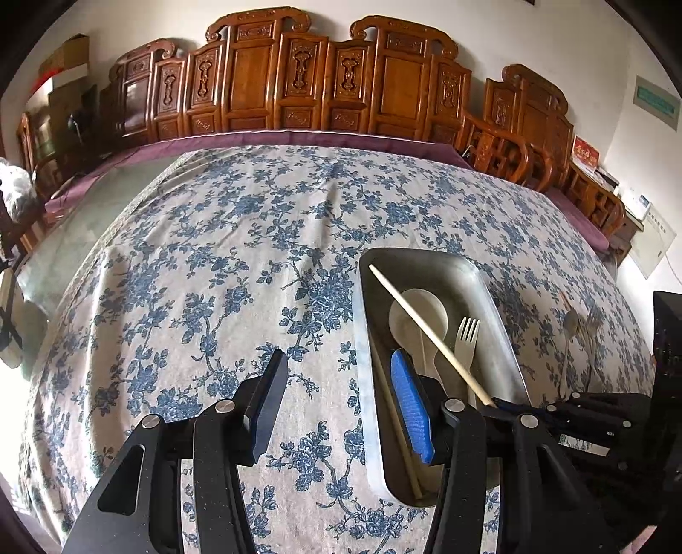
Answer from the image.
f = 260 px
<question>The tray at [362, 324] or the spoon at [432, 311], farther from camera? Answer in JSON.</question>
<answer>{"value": "spoon"}</answer>
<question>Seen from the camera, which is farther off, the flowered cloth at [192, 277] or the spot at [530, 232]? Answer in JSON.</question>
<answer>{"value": "spot at [530, 232]"}</answer>
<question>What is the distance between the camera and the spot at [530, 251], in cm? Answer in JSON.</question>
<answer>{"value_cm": 37.1}</answer>
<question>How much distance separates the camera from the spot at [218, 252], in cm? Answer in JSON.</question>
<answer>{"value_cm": 29.0}</answer>
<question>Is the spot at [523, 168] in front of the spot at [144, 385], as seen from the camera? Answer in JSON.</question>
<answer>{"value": false}</answer>
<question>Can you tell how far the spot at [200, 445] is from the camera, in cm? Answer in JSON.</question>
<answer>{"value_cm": 5.7}</answer>
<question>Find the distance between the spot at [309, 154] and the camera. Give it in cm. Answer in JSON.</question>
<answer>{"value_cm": 51.9}</answer>
